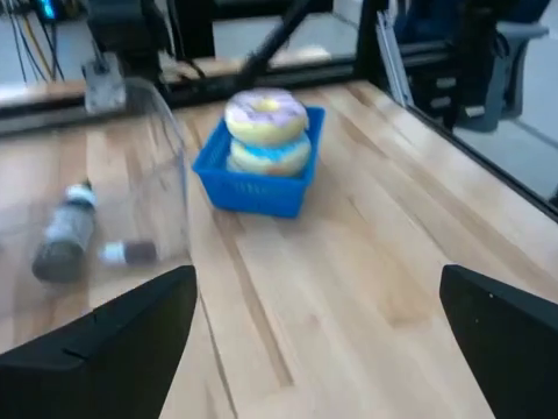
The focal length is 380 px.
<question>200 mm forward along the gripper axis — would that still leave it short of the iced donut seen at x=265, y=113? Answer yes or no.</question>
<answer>Yes.</answer>
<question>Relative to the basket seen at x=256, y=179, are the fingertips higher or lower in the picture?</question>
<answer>Lower.</answer>
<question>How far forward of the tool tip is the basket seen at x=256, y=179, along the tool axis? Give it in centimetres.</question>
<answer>Approximately 24.3 cm.</answer>
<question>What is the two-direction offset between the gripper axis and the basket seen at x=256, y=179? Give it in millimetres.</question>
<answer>Left 39 mm, then down 35 mm.</answer>
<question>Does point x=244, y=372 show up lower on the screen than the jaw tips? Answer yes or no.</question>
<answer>Yes.</answer>
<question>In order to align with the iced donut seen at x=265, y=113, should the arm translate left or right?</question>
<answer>Left.</answer>
